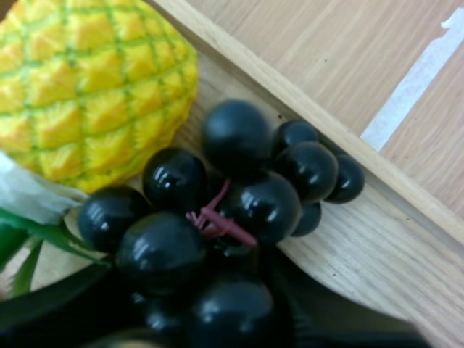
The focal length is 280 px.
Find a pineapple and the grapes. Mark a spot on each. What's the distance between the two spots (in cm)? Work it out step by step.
Pineapple: pixel (94, 87), depth ≈ 7.7 cm
Grapes: pixel (261, 204), depth ≈ 7.8 cm
Difference across the image ≈ 5.7 cm
Depth difference = 7.8 - 7.7 = 0.1 cm
Distance = √(difference across the image² + depth difference²) = √(5.7² + 0.1²) = 5.7 cm
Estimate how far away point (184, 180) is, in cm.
8.4
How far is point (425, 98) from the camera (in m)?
0.135
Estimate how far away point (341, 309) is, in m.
0.062
